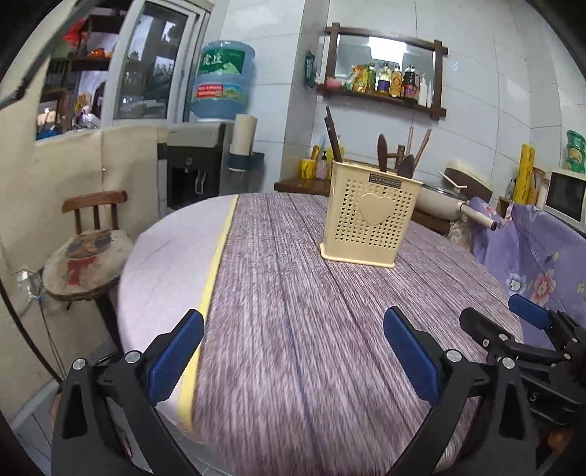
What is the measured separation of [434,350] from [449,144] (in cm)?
142.0

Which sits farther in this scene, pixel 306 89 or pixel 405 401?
pixel 306 89

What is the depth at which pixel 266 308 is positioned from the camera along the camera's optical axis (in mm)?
242

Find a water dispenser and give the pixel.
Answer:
(198, 161)

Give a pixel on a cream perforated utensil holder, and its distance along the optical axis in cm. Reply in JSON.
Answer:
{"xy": [370, 216], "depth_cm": 32.9}

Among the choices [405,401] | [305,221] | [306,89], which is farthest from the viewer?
[306,89]

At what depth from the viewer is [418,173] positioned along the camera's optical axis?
3.728ft

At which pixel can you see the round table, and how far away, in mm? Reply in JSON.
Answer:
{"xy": [293, 330], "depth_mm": 217}

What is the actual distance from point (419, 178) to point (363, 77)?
0.684 meters

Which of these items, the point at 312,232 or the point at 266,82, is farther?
the point at 266,82

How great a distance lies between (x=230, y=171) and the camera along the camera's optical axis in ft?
2.918

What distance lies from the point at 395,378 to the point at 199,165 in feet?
3.104

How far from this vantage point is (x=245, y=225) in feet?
1.504

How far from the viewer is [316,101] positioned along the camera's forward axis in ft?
3.876

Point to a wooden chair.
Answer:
[88, 234]

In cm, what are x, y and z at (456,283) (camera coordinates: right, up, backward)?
(30.6, -7.0, -33.8)

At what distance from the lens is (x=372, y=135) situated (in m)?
1.155

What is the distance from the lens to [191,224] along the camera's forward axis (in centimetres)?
42.0

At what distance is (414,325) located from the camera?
9.30 inches

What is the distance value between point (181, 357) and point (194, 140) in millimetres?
930

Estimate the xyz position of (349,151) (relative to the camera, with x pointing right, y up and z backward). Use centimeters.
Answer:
(33.4, 56.9, -123.7)
